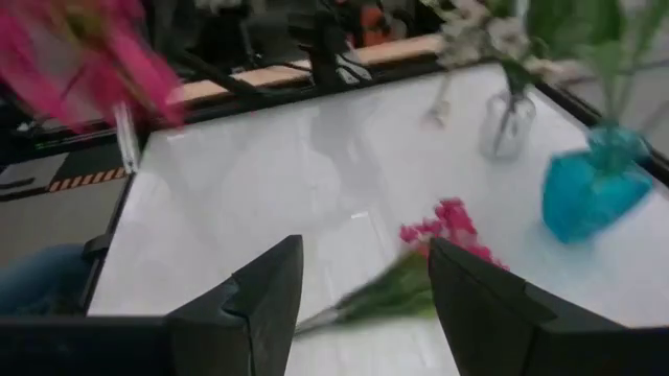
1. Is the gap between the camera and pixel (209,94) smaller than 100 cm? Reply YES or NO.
YES
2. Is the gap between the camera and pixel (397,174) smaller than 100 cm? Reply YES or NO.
YES
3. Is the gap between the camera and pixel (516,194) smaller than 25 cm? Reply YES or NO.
NO
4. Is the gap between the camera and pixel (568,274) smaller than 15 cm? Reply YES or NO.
NO
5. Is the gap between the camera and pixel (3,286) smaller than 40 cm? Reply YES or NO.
NO
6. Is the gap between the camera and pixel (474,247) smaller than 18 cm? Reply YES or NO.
NO
